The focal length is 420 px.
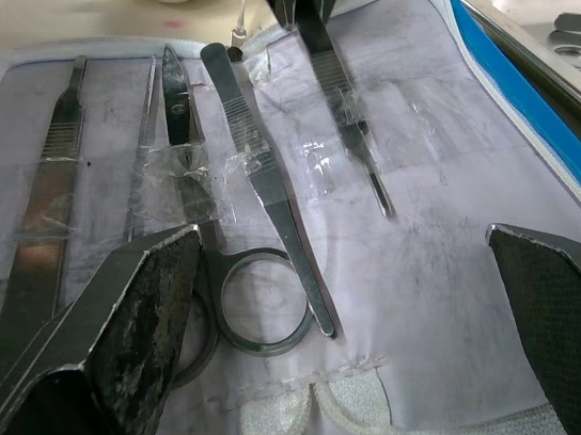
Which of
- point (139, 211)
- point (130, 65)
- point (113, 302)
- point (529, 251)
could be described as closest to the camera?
point (113, 302)

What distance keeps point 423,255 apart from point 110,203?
7.9cm

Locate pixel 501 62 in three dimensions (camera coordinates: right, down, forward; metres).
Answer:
(0.067, -0.050, 0.130)

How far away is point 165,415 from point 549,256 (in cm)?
7.7

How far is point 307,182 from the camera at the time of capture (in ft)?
0.363

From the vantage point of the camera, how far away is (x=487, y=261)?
0.095 metres

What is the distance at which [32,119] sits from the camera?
128mm

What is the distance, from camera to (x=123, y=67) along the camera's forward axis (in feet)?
0.477

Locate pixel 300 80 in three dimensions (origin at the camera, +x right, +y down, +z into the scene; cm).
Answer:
(0.3, -4.4, 13.3)

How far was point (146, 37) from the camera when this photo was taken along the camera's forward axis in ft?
0.512

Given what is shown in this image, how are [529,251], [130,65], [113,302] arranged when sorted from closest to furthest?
[113,302] < [529,251] < [130,65]

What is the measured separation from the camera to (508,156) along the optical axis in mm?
111

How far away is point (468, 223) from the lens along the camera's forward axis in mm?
101

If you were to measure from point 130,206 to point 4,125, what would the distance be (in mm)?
54

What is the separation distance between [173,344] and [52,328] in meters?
0.027

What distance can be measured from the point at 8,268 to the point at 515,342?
11.1 cm

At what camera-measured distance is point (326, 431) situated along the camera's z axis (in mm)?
77

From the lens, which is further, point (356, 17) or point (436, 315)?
point (356, 17)

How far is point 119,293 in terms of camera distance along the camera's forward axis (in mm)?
66

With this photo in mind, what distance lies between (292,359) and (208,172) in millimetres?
56

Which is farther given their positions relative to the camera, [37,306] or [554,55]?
[554,55]

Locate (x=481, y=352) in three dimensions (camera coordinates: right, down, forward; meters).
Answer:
(0.038, 0.027, 0.083)
